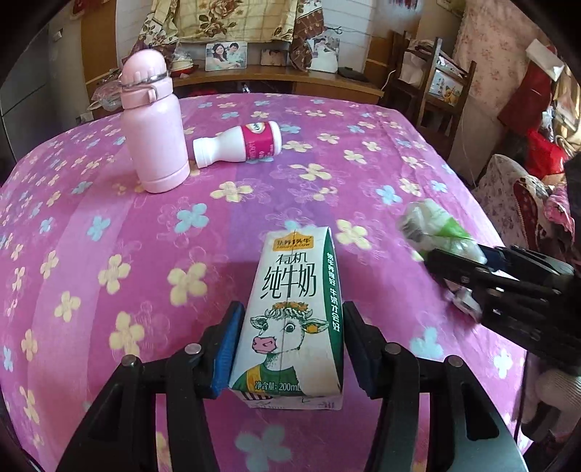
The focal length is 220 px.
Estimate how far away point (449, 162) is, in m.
1.245
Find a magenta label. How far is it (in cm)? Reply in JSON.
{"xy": [259, 139], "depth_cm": 24.4}
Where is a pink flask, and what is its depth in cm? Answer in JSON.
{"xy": [152, 126], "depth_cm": 16.4}
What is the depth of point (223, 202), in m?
0.227
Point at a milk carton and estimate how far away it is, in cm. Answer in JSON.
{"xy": [289, 353], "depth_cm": 8.1}
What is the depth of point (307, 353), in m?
0.080
